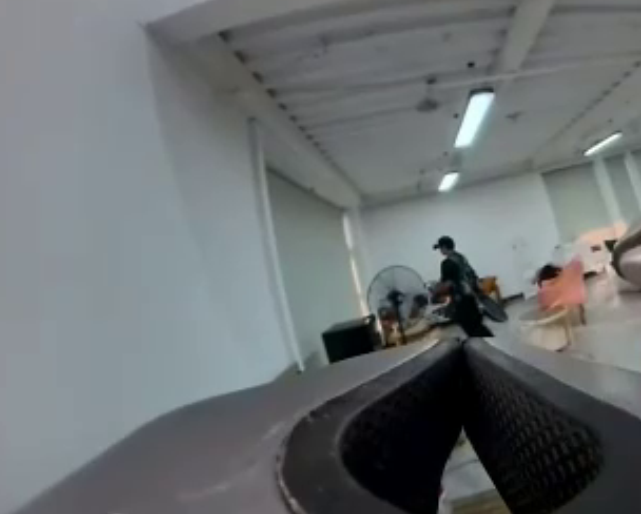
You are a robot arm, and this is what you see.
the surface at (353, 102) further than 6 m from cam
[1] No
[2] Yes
[1] No
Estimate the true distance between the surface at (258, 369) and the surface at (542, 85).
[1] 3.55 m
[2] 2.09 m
[1] 3.55 m
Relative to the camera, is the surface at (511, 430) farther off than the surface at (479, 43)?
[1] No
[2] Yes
[1] No
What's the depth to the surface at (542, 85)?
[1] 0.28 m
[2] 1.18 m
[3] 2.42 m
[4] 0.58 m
[3] 2.42 m
